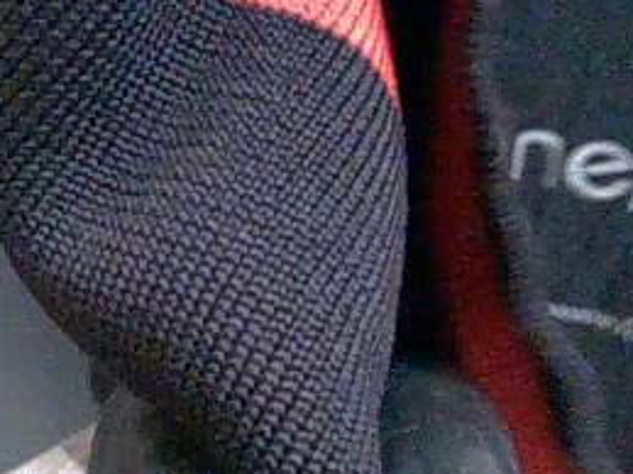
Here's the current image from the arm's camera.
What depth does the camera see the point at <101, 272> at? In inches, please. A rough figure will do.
3in
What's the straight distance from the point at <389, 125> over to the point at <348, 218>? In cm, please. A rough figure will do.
1cm
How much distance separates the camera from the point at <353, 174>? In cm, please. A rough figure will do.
7cm
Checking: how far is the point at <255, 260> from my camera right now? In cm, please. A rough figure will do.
7cm
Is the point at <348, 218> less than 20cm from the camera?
yes
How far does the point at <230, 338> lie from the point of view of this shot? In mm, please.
63mm
